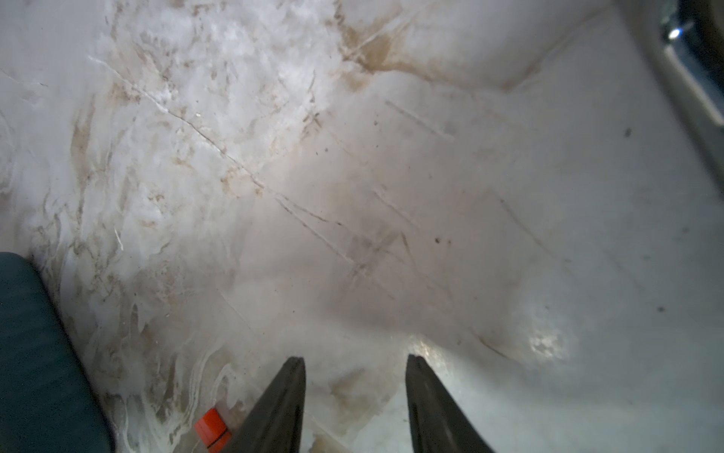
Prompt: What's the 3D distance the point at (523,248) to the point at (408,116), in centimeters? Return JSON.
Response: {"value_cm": 6.2}

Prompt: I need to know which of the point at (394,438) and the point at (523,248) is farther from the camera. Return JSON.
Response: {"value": "point at (394,438)"}

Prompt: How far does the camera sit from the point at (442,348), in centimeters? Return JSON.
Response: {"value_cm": 10.6}

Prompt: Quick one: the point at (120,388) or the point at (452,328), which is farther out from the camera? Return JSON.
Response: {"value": "point at (120,388)"}

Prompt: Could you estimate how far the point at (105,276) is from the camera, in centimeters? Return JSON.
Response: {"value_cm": 20.0}

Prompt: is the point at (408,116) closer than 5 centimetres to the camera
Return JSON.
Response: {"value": false}

